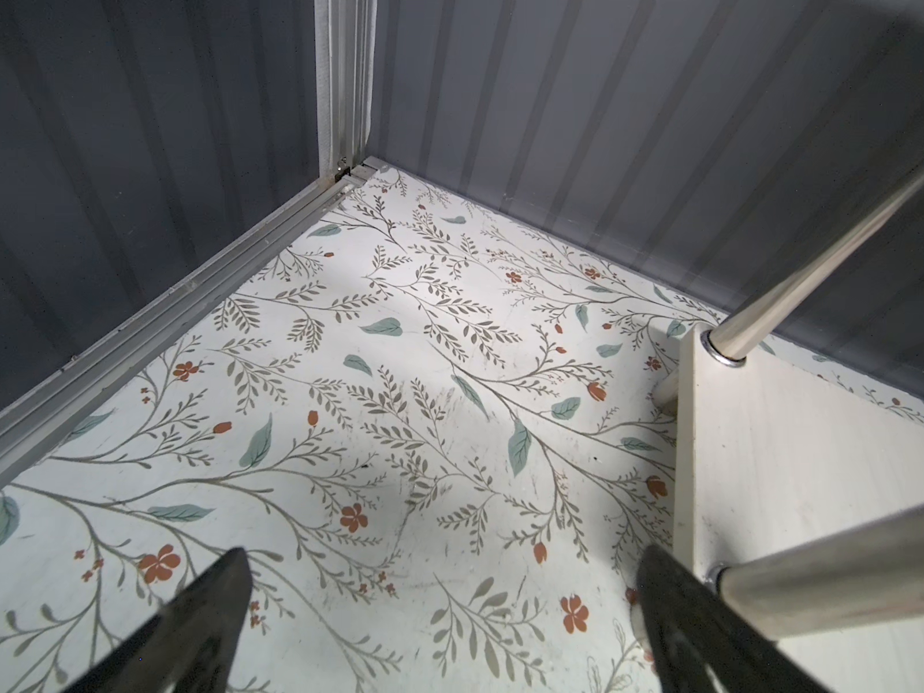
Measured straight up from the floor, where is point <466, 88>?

It's 8.4 cm up.

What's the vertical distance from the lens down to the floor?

It's 22.6 cm up.

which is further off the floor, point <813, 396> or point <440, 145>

It's point <813, 396>.

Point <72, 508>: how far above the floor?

Its height is 0.0 cm.

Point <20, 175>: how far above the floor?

Its height is 7.2 cm.

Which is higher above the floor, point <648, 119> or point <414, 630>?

Point <648, 119> is higher.

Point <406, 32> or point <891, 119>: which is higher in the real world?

Point <891, 119> is higher.

